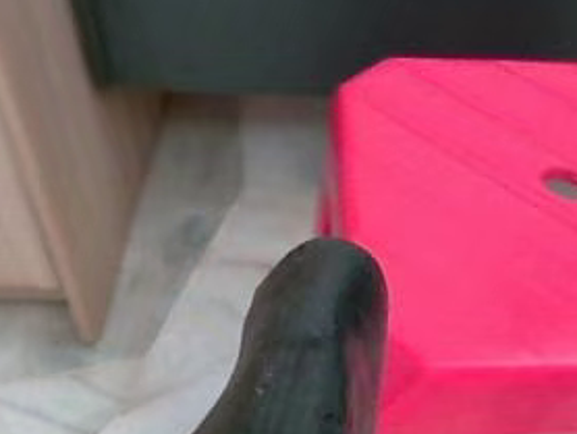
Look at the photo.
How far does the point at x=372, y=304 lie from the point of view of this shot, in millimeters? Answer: 99
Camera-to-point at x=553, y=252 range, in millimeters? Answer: 412
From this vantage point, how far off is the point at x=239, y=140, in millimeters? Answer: 1147
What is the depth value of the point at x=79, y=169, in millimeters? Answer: 847
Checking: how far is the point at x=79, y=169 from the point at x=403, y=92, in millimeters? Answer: 423
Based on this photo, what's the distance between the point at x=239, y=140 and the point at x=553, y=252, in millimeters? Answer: 769
